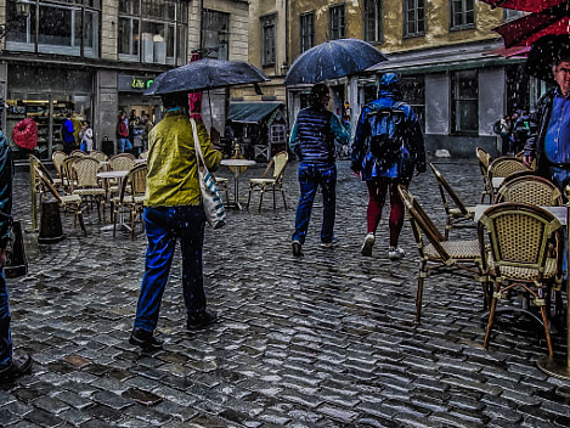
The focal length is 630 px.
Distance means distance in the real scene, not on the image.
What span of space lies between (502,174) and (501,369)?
571cm

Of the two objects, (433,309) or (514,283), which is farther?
(433,309)

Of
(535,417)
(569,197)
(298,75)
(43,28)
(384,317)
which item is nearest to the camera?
(535,417)

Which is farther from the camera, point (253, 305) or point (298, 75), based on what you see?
point (298, 75)

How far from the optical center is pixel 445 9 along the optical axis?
25603 millimetres

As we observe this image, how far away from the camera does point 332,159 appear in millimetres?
8590

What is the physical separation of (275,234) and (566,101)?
4925mm

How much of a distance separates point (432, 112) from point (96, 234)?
19957 millimetres

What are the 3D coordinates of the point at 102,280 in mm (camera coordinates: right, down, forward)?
(-2032, 733, 6870)

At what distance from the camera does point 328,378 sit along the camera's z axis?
4.33 meters

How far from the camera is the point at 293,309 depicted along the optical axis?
19.4 ft

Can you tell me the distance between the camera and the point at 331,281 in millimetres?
6953

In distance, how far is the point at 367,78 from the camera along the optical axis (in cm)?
3005

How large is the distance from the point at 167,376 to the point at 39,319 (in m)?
1.81

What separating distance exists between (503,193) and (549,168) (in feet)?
1.76

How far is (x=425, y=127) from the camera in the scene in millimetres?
27099

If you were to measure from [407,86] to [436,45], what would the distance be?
256 cm

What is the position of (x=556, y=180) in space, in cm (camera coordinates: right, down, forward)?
(264, -34, 648)

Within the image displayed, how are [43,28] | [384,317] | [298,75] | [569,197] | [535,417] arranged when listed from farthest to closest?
1. [43,28]
2. [298,75]
3. [384,317]
4. [569,197]
5. [535,417]

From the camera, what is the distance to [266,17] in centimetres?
3537

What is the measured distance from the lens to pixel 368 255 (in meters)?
8.24

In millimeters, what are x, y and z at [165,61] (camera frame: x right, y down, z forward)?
(-5157, -6569, 26560)

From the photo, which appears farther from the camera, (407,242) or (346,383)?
(407,242)
